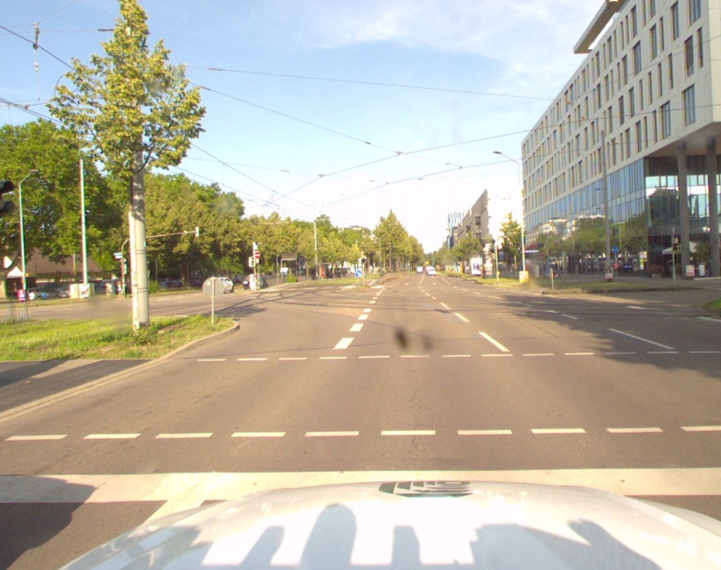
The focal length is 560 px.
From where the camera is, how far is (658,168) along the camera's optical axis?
155 ft

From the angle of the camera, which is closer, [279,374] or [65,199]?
[279,374]

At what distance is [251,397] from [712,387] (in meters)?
5.65

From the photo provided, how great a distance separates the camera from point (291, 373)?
8.41 m

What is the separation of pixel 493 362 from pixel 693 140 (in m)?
42.0

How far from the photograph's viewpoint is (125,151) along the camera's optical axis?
10653 millimetres

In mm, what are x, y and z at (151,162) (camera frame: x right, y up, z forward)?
(-4121, 2432, 11630)

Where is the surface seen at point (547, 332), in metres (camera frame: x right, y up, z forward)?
(4.19, -1.05, 12.03)

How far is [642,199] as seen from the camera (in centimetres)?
4798

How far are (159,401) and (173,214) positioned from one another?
2251 inches

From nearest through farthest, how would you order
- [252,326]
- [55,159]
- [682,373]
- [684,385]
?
1. [684,385]
2. [682,373]
3. [252,326]
4. [55,159]

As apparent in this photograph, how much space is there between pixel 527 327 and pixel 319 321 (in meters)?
6.15

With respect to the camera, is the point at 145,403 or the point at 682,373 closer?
the point at 145,403

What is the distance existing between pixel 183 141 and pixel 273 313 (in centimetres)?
995

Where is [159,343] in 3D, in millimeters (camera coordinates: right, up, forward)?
(-4046, -1164, 11951)

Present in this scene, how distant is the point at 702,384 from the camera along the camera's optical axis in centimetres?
660

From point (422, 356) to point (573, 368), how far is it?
8.28 ft

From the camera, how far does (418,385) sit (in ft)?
23.7

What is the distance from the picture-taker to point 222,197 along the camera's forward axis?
263 feet

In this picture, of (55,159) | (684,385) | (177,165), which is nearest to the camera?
(684,385)

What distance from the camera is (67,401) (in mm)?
7162

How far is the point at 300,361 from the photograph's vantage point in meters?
9.46

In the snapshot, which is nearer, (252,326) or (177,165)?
(177,165)
